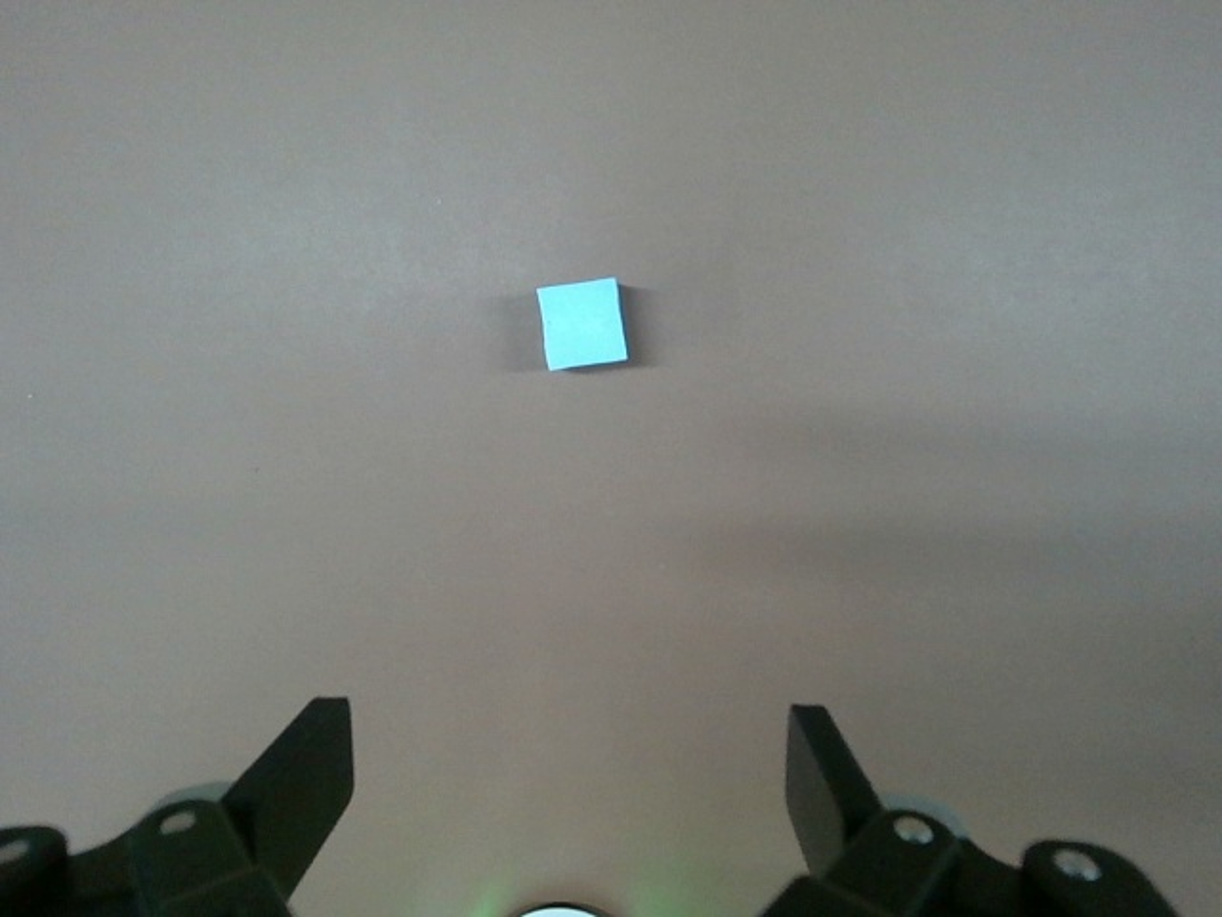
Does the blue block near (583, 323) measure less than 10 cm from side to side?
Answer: yes
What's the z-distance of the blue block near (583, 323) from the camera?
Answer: 53.9 cm
